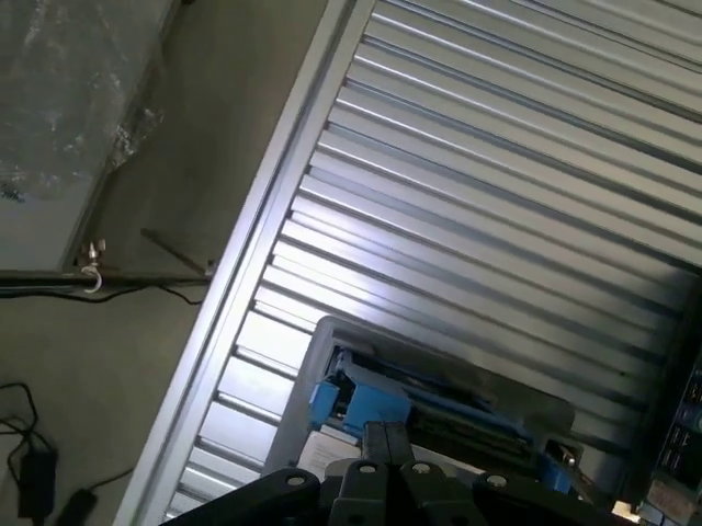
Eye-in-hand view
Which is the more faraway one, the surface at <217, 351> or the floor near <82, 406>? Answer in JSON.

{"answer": "floor near <82, 406>"}

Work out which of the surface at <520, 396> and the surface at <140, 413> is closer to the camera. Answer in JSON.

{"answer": "surface at <520, 396>"}

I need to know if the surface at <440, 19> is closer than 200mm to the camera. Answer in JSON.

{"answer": false}

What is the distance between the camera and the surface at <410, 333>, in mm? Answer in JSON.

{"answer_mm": 344}

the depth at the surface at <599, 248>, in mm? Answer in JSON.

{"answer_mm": 344}

